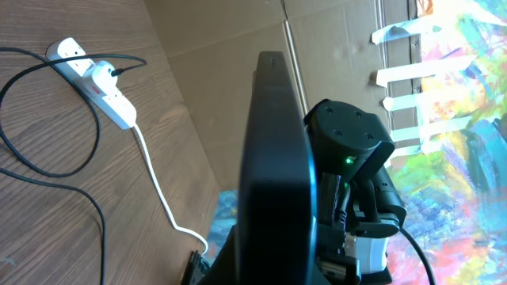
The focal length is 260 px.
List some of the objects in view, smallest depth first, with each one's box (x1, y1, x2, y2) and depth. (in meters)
black cable: [356, 179, 381, 223]; 0.251 m
white plug adapter: [47, 38, 136, 130]; 0.464 m
cardboard sheet: [145, 0, 408, 190]; 0.913 m
colorful abstract painting: [388, 0, 507, 284]; 1.111 m

